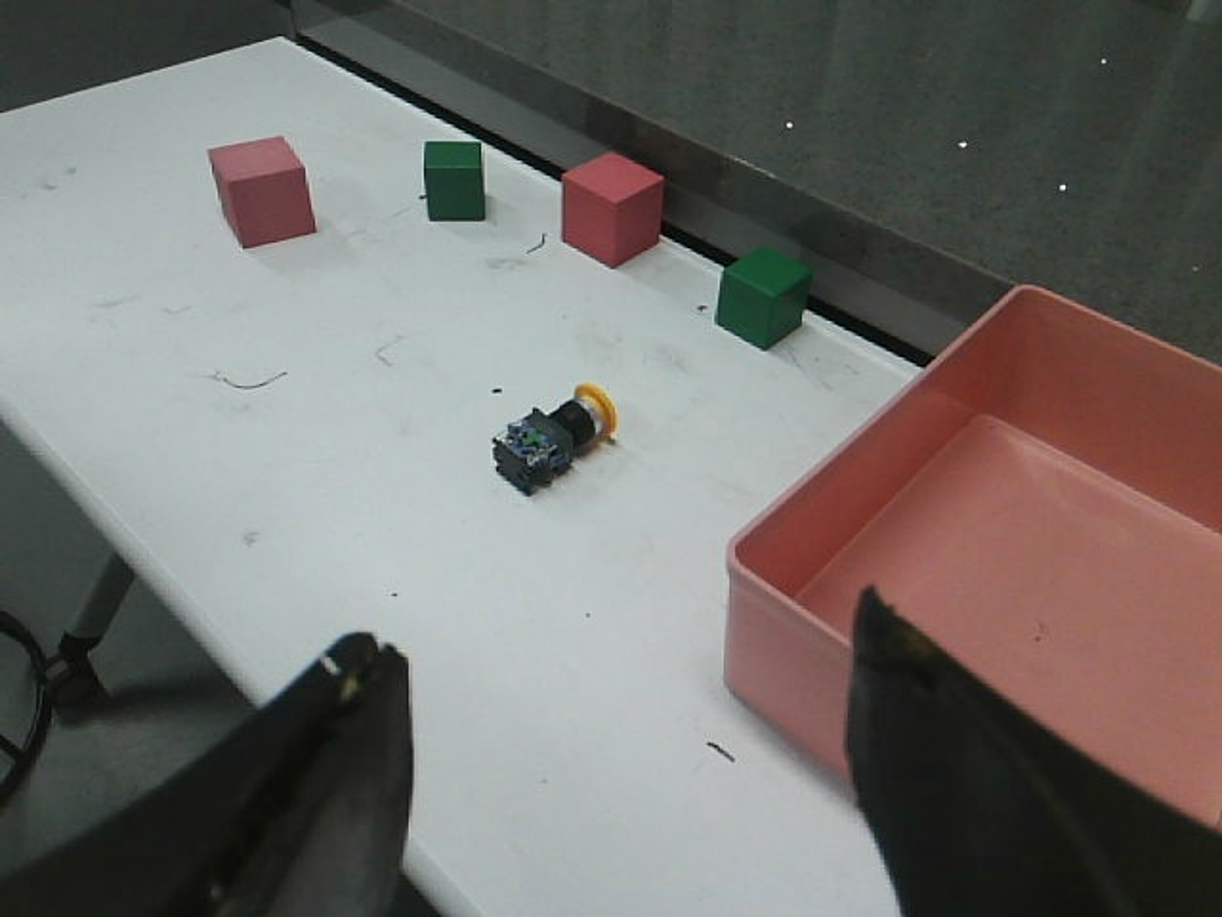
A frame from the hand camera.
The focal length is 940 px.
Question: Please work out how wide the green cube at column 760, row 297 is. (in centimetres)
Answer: 6.6 cm

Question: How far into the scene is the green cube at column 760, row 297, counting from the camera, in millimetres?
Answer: 671 mm

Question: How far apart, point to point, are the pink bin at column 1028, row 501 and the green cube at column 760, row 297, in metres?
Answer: 0.222 m

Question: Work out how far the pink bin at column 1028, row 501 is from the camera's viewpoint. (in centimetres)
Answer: 59.0 cm

